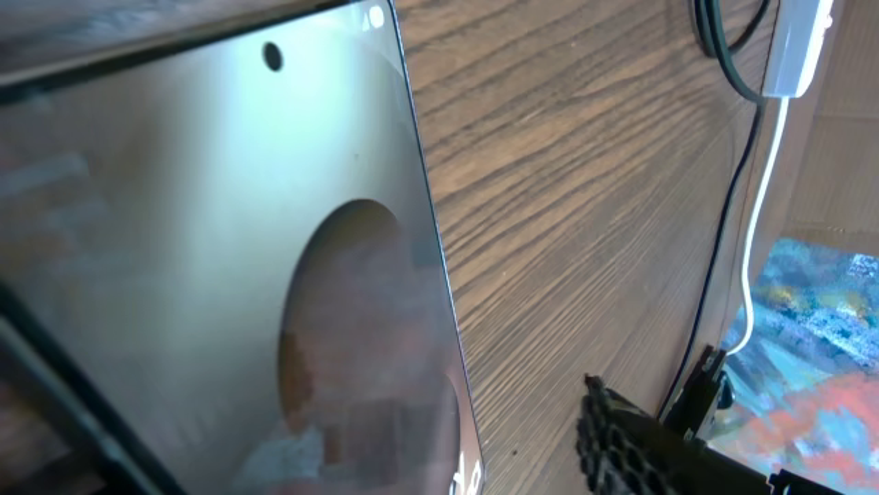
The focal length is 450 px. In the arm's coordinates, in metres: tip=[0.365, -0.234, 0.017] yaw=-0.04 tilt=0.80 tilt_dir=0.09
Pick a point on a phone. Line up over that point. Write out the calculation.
Phone: at (224, 275)
Where the gripper would land: (372, 362)
Offset right in the image: about -0.030 m
Offset up in the image: about 0.034 m
Image right, in the arm's axes = (cos(yaw), sin(yaw)) = (cos(-0.04), sin(-0.04)) = (0.999, -0.040)
Image up, in the arm's axes = (-sin(yaw), cos(yaw)) = (0.040, 0.999)
Move = offset right * image right + offset up * image up = -0.030 * (0.999, -0.040) + 0.034 * (0.040, 0.999) = (-0.029, 0.035) m
Target = tip + move = (0.365, -0.234) + (-0.029, 0.035) = (0.336, -0.199) m
Distance to move = sqrt((-0.029)^2 + 0.035^2) = 0.045 m
Lined up to begin with (within 0.02 m)? 0.045 >= 0.02, so no
